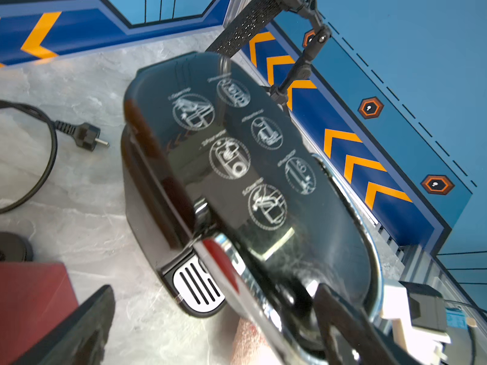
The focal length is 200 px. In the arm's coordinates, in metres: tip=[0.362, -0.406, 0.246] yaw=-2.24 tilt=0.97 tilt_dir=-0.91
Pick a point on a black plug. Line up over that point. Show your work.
Black plug: at (85, 133)
Spot straight below the gripper: (161, 290)
Gap right in the image ≈ -0.137 m
Gap up in the image ≈ 0.195 m
Image right, in the arm's axes = (cos(yaw), sin(yaw)) = (cos(-2.24), sin(-2.24)) = (-0.620, -0.784)
Image up, in the arm's axes = (-sin(yaw), cos(yaw)) = (0.784, -0.620)
Move = gap right × image right + gap up × image up = -0.137 × (-0.620, -0.784) + 0.195 × (0.784, -0.620) = (0.238, -0.013) m
Target = tip + move = (0.362, -0.406) + (0.238, -0.013) = (0.600, -0.419) m
Distance to move = √(0.238² + (-0.013)²) = 0.238 m
Lined up already (within 0.02 m)? 0.238 ≥ 0.02, so no
